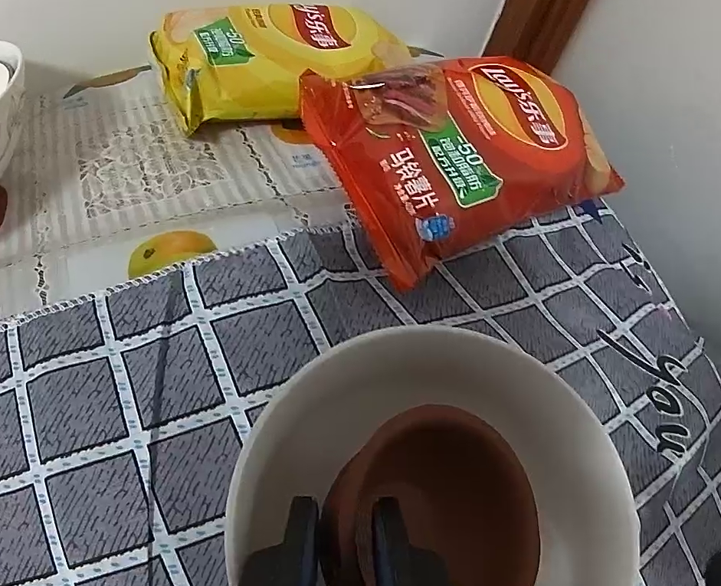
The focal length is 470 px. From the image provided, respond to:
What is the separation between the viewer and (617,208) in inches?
17.03

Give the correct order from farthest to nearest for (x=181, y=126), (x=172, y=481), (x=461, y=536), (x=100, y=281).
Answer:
(x=181, y=126) → (x=100, y=281) → (x=172, y=481) → (x=461, y=536)

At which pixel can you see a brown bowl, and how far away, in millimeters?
[459, 481], 124 millimeters

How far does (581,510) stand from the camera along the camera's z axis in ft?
0.420

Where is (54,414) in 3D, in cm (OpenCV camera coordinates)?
(-11.3, 4.0, 14.4)

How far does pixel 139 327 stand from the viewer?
0.172 meters

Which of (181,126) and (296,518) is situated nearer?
(296,518)

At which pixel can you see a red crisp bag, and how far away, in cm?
[459, 167], 20.9 cm

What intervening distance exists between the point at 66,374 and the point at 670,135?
1.592 feet

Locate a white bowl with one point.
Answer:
(597, 466)

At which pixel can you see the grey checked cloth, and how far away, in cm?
[45,443], 13.7 cm

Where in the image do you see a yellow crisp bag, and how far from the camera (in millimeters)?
[267, 60], 245 millimeters

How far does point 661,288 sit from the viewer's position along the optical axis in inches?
11.22

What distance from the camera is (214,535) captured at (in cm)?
13.8

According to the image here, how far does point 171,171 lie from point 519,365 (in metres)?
0.201

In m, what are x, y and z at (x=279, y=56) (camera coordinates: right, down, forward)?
(-0.045, -0.142, 0.251)

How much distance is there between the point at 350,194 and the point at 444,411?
0.118 meters

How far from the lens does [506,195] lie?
0.218m

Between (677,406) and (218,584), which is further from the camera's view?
(677,406)

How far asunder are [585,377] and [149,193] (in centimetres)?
23.9

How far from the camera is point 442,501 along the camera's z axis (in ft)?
0.407

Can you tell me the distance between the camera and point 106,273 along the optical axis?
0.596ft
